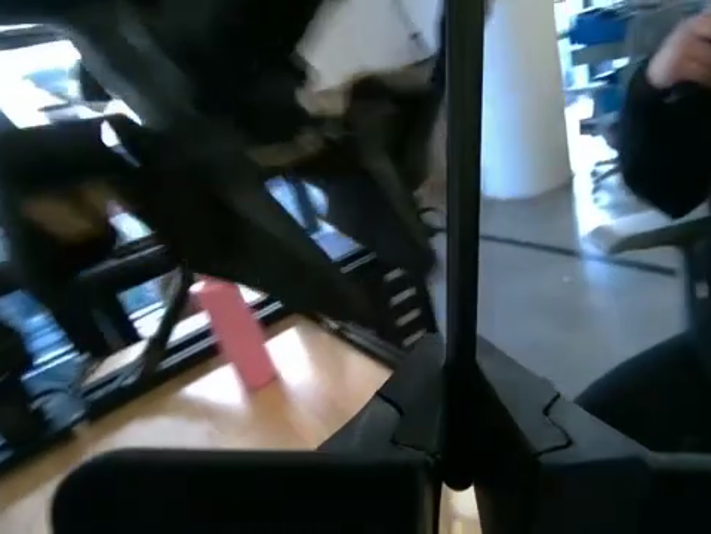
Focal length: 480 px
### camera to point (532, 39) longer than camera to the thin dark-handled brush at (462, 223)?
yes

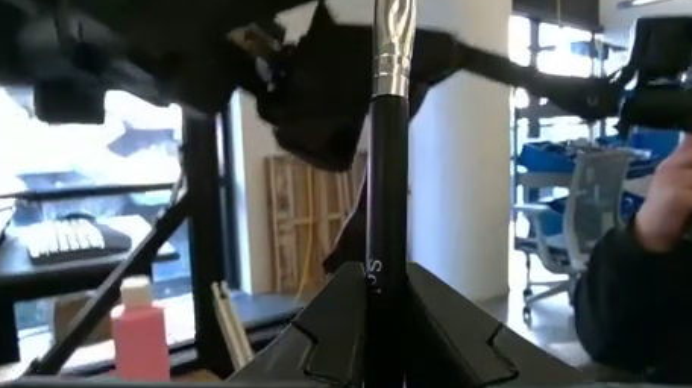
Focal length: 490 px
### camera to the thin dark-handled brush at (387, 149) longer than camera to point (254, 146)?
no

